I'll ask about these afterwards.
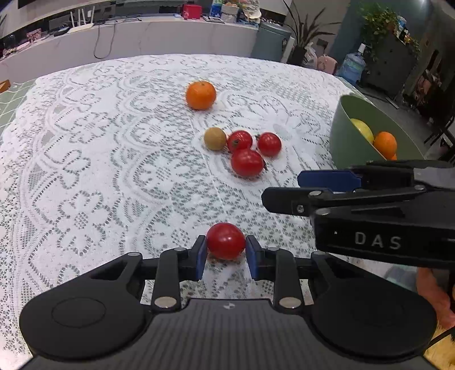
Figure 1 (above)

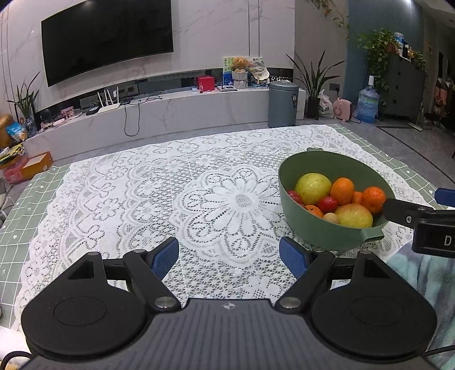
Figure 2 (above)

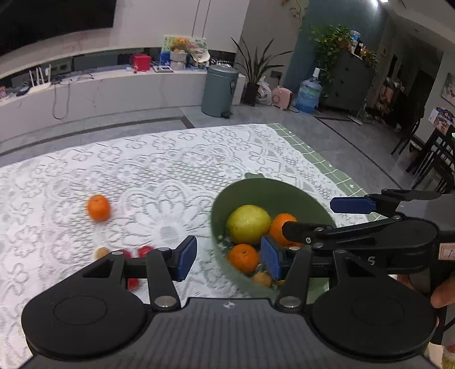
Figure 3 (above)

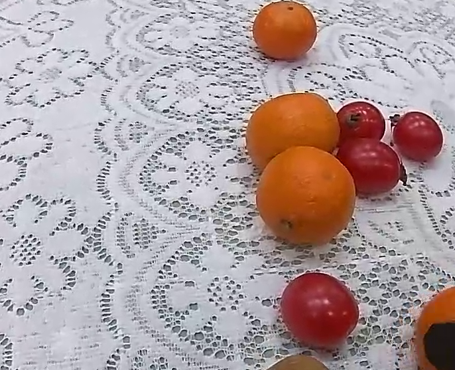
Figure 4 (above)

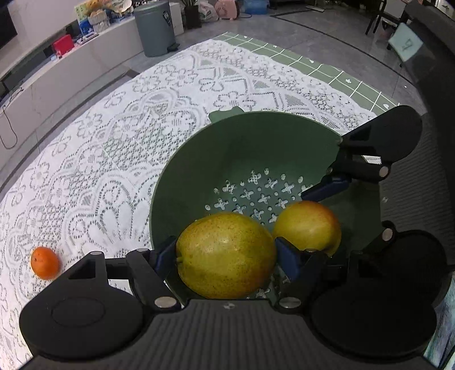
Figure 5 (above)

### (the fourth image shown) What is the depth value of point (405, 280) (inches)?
8.9 inches.

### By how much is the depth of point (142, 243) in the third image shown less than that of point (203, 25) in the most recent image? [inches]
47.6 inches.

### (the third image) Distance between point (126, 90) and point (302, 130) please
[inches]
62.1 inches.

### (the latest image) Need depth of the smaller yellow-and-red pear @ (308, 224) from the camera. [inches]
6.0 inches.

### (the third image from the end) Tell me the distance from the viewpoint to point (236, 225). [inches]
12.0 inches.

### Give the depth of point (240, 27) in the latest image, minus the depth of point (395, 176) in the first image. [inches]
52.2 inches.

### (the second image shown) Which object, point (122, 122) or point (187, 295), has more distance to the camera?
Point (122, 122).

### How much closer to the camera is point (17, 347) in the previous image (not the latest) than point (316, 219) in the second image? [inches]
1.8 inches.

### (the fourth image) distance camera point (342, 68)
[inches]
13.7 inches.

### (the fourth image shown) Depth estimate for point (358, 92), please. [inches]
13.0 inches.

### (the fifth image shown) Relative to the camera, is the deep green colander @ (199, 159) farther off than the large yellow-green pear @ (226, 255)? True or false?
True.

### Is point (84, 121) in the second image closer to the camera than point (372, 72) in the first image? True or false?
True.

